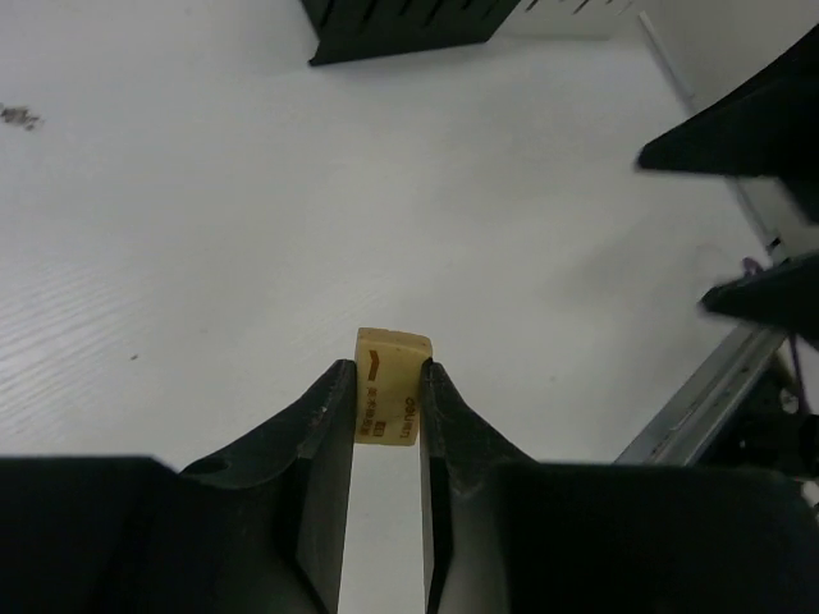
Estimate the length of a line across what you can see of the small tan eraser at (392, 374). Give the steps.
True size ≈ 3.4 cm
Edges: (389, 444), (395, 332)
Apparent size = √((395 − 389)² + (444 − 332)²) = 112 px
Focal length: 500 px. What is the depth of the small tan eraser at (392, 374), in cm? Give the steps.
Distance from the camera = focal length × true size ÷ apparent size = 500 × 3.4 ÷ 112 = 15.2 cm
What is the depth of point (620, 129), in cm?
53.0
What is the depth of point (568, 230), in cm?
46.7
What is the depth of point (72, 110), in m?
0.312
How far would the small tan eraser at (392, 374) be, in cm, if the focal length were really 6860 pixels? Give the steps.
Distance from the camera = focal length × true size ÷ apparent size = 6860 × 3.4 ÷ 112 = 208.2 cm
